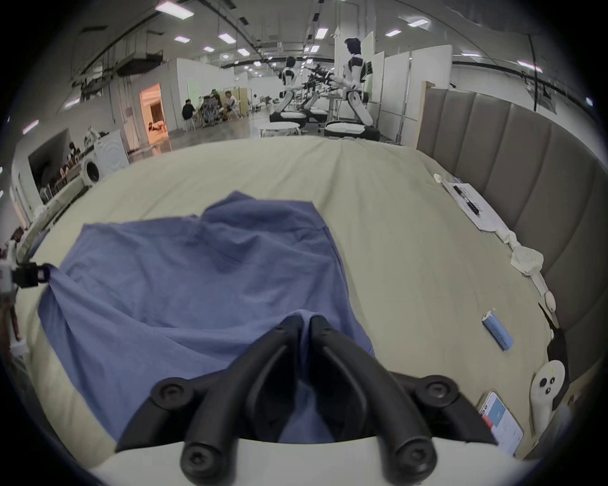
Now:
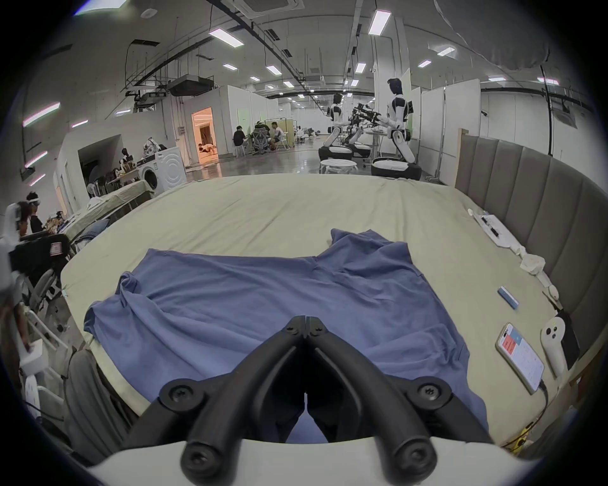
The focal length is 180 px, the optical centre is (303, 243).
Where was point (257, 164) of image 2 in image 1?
[208, 136]
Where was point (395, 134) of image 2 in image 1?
[351, 95]
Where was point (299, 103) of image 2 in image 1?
[256, 72]
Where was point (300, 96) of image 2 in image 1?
[256, 64]
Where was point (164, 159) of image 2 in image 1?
[104, 147]
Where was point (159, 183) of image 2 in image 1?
[101, 173]
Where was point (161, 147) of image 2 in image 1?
[101, 135]
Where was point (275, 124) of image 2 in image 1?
[228, 93]
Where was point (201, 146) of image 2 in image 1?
[152, 125]
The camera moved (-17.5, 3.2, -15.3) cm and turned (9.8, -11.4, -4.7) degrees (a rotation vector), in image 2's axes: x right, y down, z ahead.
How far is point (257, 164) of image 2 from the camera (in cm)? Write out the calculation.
Match in image 1: (208, 136)
Lens distortion: too large to triangulate
Estimated depth ≈ 455.7 cm
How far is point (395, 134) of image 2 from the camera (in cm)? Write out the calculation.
Match in image 1: (351, 95)
Lens distortion: too large to triangulate
Estimated depth ≈ 192.9 cm
